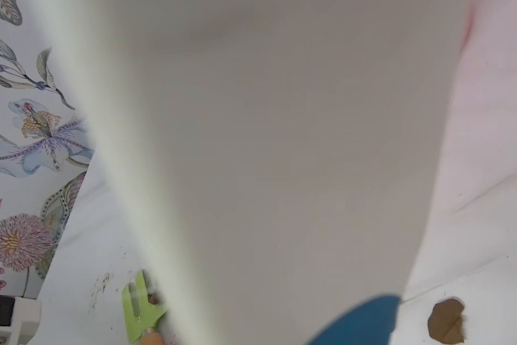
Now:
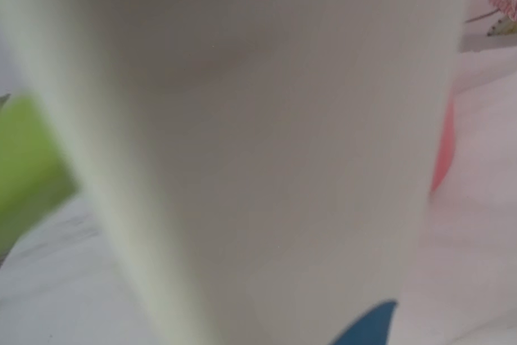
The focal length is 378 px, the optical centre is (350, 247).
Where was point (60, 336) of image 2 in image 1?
[132, 252]
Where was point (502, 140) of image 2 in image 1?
out of view
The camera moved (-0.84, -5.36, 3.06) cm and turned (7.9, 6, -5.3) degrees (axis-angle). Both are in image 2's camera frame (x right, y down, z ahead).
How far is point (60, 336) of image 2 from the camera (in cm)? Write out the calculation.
In image 1: (132, 252)
Lens distortion: small, but non-square pixels can throw off triangulation
Depth by eye ≈ 45.5 cm
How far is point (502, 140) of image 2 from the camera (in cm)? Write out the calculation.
In image 1: out of view, so can't triangulate
Depth by eye ≈ 36.3 cm
